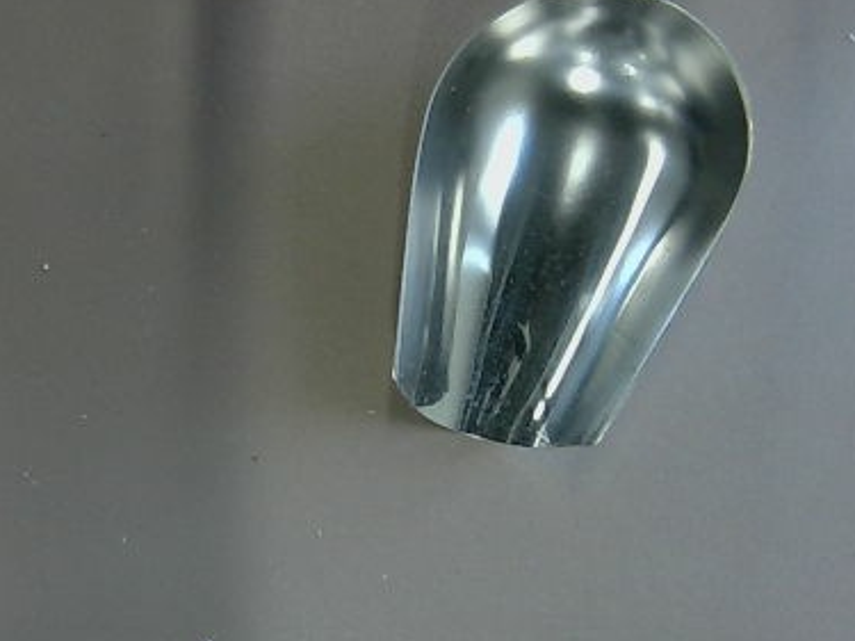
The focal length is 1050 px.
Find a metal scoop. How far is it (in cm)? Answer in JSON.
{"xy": [571, 233], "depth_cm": 33.0}
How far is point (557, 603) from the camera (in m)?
0.354
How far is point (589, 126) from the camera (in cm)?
32.8
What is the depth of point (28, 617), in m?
0.361
